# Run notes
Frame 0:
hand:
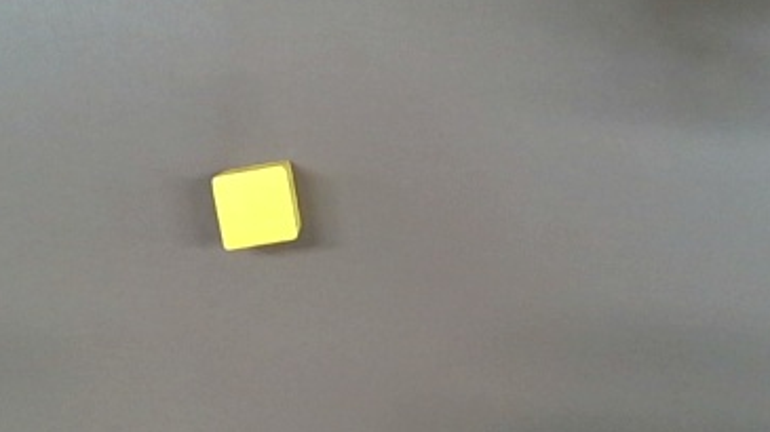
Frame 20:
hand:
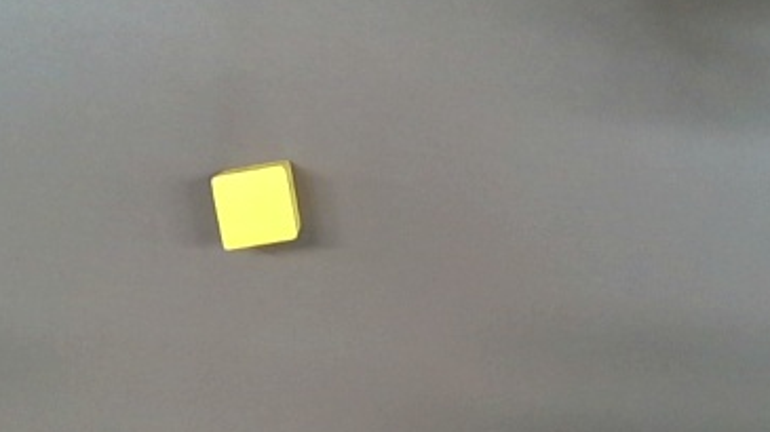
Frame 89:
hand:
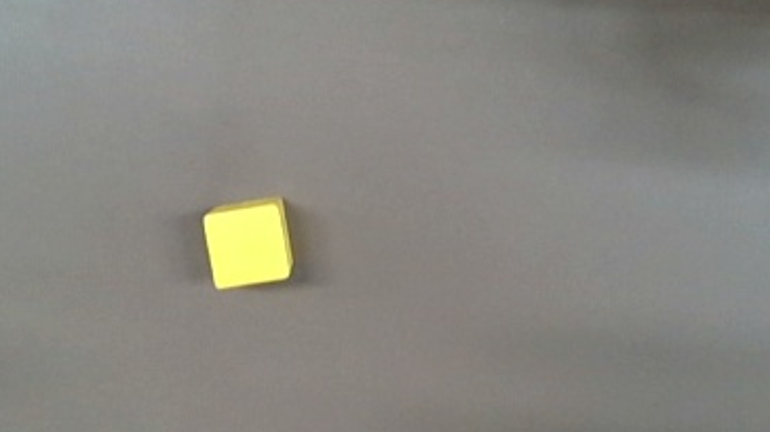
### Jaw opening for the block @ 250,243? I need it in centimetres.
5.6 cm

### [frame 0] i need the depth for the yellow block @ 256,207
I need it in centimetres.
53.0 cm

